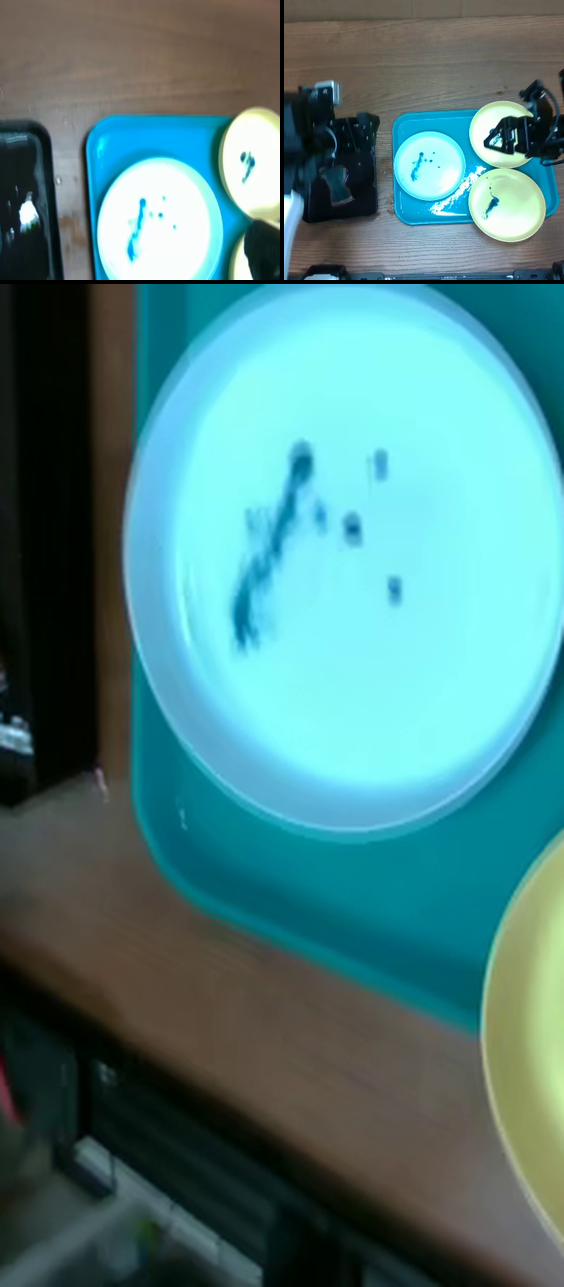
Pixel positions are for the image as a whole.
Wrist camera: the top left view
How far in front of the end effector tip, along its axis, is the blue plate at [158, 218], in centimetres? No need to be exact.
About 19 cm.
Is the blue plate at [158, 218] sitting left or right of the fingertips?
I'm going with right.
